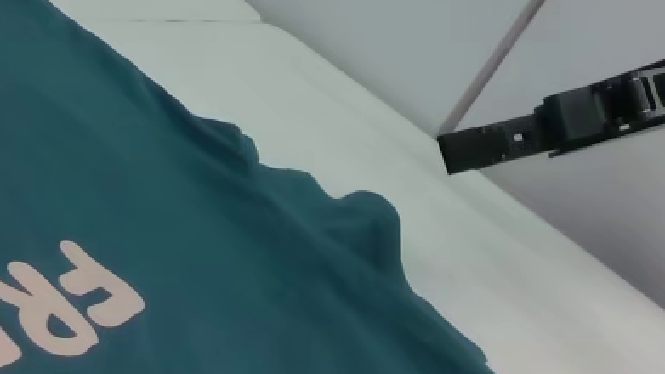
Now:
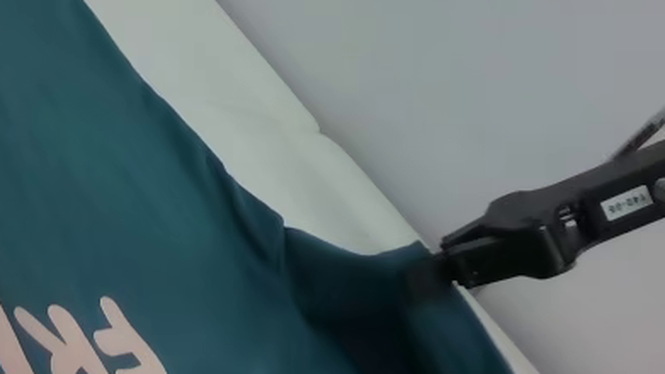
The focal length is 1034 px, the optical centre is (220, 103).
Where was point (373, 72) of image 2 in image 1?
out of view
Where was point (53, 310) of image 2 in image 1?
[13, 266]
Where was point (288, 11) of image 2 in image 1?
out of view
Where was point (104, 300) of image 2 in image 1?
[64, 243]
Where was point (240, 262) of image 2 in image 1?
[198, 172]
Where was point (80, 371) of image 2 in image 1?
[51, 317]
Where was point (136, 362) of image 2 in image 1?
[107, 295]
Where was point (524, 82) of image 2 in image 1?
out of view
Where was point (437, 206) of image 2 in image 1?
[390, 67]
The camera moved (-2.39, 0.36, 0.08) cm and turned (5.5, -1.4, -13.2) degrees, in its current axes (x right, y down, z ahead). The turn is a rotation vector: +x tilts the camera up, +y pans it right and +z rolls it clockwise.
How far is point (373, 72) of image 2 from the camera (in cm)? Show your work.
Match in image 1: out of view, so can't triangulate
Depth by eye ≈ 93.6 cm
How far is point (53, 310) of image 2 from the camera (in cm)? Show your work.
Match in image 1: (13, 266)
Lens distortion: small
Without the rotation = (13, 266) rotated by (-5.5, 1.4, 13.2) degrees = (-8, 318)
Parallax in x = -8 − 53 = -61 px
Pixels from centre = -8 − 220 = -228 px
Depth = (focal length × move right − pixels from centre × move ahead) / parallax = (1034 × (-2.39) − (-228) × 0.08) / (-61) = (-2471.26 − (-18.24)) / (-61) = -2453.02 / (-61) = 40.2 cm
